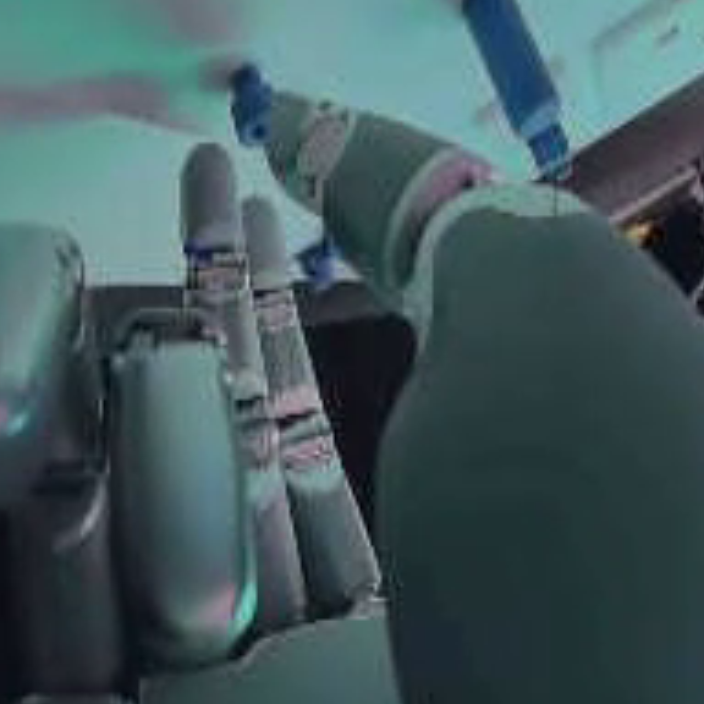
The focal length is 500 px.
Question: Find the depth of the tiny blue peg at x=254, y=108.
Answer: 11.6 centimeters

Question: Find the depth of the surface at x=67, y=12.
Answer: 8.1 centimeters

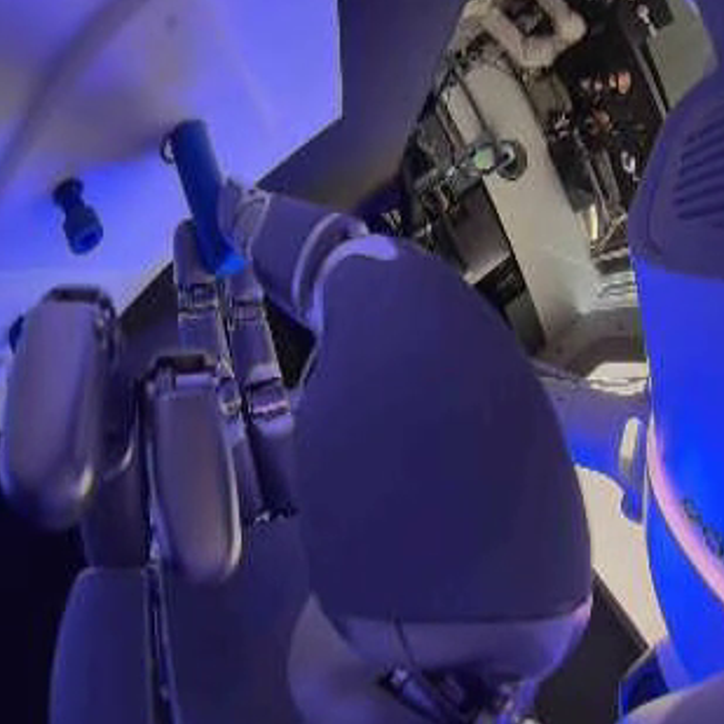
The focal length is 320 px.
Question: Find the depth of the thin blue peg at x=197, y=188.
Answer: 10.3 centimeters

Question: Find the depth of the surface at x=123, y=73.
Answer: 5.7 centimeters

